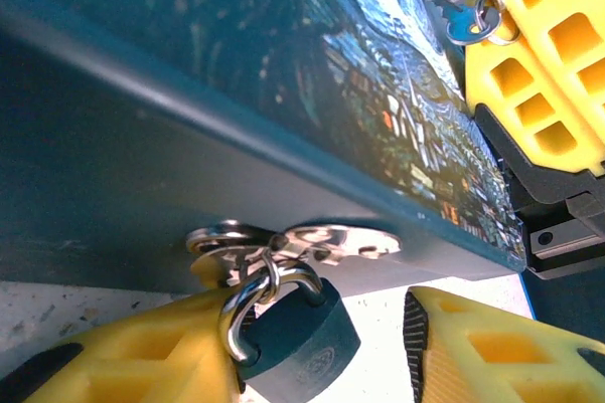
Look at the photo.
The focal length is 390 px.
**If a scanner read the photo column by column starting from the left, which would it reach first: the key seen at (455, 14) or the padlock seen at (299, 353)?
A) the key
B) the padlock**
B

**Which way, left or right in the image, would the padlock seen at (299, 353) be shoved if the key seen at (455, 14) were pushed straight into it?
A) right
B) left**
B

